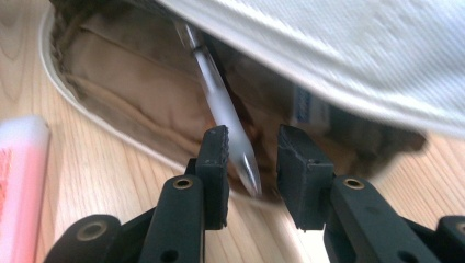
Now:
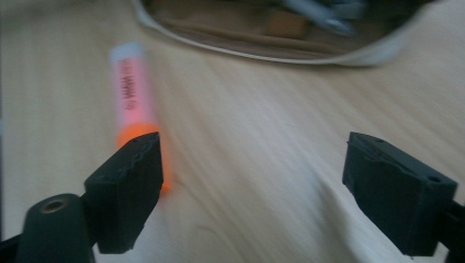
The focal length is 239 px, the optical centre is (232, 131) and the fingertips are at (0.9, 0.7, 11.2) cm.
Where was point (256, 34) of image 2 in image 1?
[184, 138]
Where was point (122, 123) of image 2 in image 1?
out of view
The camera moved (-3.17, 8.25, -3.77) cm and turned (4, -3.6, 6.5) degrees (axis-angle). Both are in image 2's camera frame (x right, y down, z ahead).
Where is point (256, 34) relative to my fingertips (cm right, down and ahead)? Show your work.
Same point in image 1: (184, 138)
Lens distortion: small
With the camera's turn undone = (184, 138) rotated by (-4, 3.6, -6.5) degrees = (201, 159)
Disparity in y = 159 - 34 = 125 px
Pixels from centre = 159 - 131 = 28 px
Depth = (focal length * move down - pixels from centre * move ahead) / disparity = (239 * 8.25 - 28 * (-3.77)) / 125 = (1971.75 - (-105.56)) / 125 = 2077.31 / 125 = 16.6 cm
Right of the camera = (x - centre x) * depth / focal length = (256 - 232) * 16.6 / 239 = 1.7 cm
Down from the camera = (y - centre y) * depth / focal length = (34 - 131) * 16.6 / 239 = -6.7 cm
From the fingertips = (right, down, depth) - fingertips = (1.7, -6.7, 16.6) - (0.9, 0.7, 11.2) = (0.8, -7.4, 5.4) cm
Between the fingers? no
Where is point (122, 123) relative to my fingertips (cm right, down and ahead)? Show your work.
Same point in image 1: out of view, so can't triangulate
Estimated depth ≈ 14.3 cm
Right of the camera = (x - centre x) * depth / focal length = (122 - 232) * 14.3 / 239 = -6.6 cm
Down from the camera = (y - centre y) * depth / focal length = (123 - 131) * 14.3 / 239 = -0.5 cm
From the fingertips = (right, down, depth) - fingertips = (-6.6, -0.5, 14.3) - (0.9, 0.7, 11.2) = (-7.5, -1.2, 3.1) cm
Between the fingers? no
